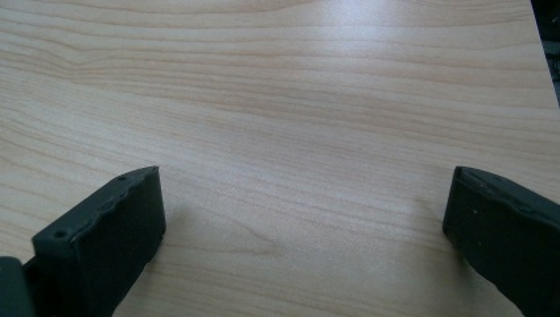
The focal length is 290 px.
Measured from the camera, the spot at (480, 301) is 8.7 centimetres away.
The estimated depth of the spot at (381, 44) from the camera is 13.5 centimetres.
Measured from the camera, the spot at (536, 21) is 14.2 centimetres away.
